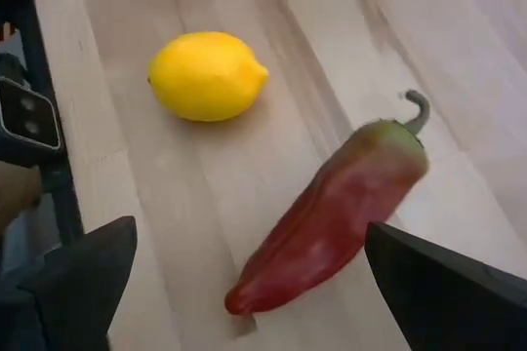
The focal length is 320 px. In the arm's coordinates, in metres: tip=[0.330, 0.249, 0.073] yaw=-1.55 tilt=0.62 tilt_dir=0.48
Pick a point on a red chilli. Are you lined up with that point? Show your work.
Red chilli: pixel (331, 219)
Where the gripper would land, going straight down: (279, 232)
Error right in the picture: about 0.025 m
Error up in the picture: about 0.006 m
Picture right, in the arm's axes = (cos(yaw), sin(yaw)) = (cos(-1.55), sin(-1.55)) = (0.021, -1.000)
Picture up, in the arm's axes = (-sin(yaw), cos(yaw)) = (1.000, 0.021)
Move = error right * picture right + error up * picture up = 0.025 * (0.021, -1.000) + 0.006 * (1.000, 0.021) = (0.007, -0.025) m
Goal = tip + move = (0.330, 0.249) + (0.007, -0.025) = (0.337, 0.224) m
Distance to move = sqrt(0.007^2 + (-0.025)^2) = 0.026 m
Lined up (within 0.02 m)? 0.026 >= 0.02, so no
